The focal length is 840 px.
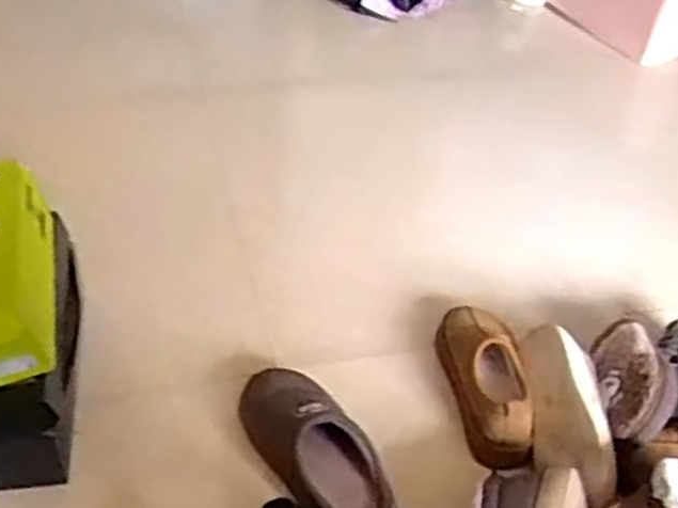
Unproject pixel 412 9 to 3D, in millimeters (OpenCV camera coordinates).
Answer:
(182, -606, 2077)

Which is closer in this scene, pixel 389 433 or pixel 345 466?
pixel 345 466

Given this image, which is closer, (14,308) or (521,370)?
(14,308)

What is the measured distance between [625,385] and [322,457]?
0.407 m

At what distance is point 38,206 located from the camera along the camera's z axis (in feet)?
3.805

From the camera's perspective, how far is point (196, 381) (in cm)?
116.9

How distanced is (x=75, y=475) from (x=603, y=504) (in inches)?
25.83

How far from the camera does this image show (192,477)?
3.573 feet

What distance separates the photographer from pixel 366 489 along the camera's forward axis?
1025mm

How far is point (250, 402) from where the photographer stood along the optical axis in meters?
1.047

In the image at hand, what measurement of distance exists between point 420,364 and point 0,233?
0.603 m

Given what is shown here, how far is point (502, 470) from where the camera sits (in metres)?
1.094

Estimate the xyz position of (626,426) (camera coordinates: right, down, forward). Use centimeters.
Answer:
(35.2, 21.1, 102.5)

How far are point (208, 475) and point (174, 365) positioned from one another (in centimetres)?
17.0

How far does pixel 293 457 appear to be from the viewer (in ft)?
3.367

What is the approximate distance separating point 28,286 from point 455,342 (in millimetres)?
593

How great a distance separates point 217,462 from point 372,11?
4.429 feet

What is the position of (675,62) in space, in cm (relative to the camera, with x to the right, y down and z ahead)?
(77.9, -44.4, 193.6)

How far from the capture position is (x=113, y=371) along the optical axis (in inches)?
45.54

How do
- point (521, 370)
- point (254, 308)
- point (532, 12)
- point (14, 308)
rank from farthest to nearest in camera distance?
point (532, 12) → point (254, 308) → point (521, 370) → point (14, 308)

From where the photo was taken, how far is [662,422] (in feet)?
3.450

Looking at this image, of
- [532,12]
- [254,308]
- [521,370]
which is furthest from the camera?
[532,12]

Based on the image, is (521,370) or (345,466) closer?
(345,466)
